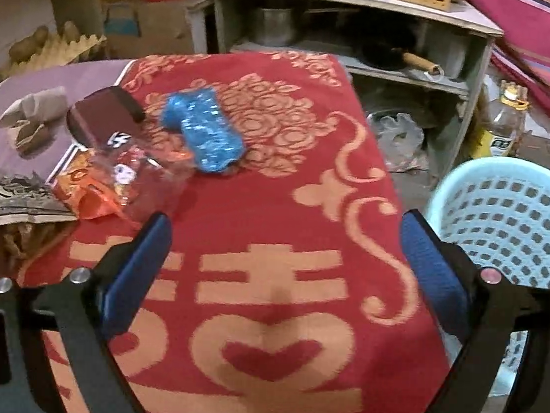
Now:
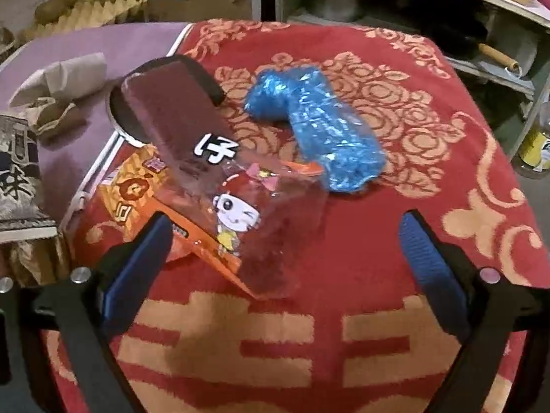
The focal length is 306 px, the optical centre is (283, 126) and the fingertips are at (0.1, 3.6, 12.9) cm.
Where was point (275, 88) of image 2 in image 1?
[175, 104]
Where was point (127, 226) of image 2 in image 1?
[73, 198]
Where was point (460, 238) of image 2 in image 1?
[310, 206]
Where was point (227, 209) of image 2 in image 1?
[119, 172]
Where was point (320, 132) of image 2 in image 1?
[198, 131]
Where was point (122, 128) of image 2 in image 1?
[76, 140]
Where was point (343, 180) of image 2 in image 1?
[211, 163]
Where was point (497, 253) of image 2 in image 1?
[342, 218]
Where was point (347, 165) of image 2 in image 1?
[213, 152]
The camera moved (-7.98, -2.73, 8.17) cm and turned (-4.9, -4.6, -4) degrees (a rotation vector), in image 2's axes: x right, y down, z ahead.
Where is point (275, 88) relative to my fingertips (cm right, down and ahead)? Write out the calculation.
Match in image 1: (175, 104)
Lens distortion: too large to triangulate
Depth ≈ 23.2 cm
Right of the camera = (x − centre x) × depth / focal length = (275 − 283) × 23.2 / 306 = -0.6 cm
Down from the camera = (y − centre y) × depth / focal length = (88 − 126) × 23.2 / 306 = -2.9 cm
From the fingertips = (right, down, depth) − fingertips = (-0.6, -2.9, 23.2) − (0.1, 3.6, 12.9) = (-0.7, -6.5, 10.3) cm
If I closed now, would that point be between the fingertips? no
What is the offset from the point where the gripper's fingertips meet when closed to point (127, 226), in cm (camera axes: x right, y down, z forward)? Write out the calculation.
Match in image 1: (73, 198)
Lens distortion: significant, but it mostly cancels in the depth
With the camera's turn undone = (73, 198) rotated by (4.9, 4.6, 4) degrees = (107, 155)
Shift in y = 155 − 226 = -71 px
Pixels from centre = 155 − 126 = 29 px
Depth = (focal length × move down − pixels from centre × move ahead) / shift = (306 × (-2.73) − 29 × 8.17) / (-71) = (-835.38 − 236.93) / (-71) = -1072.31 / (-71) = 15.1 cm
Right of the camera ≈ -8.9 cm
Down from the camera ≈ 5.7 cm
From the fingertips = (right, down, depth) − fingertips = (-8.9, 5.7, 15.1) − (0.1, 3.6, 12.9) = (-9.0, 2.1, 2.2) cm
If I closed now, would that point be between the fingertips? no
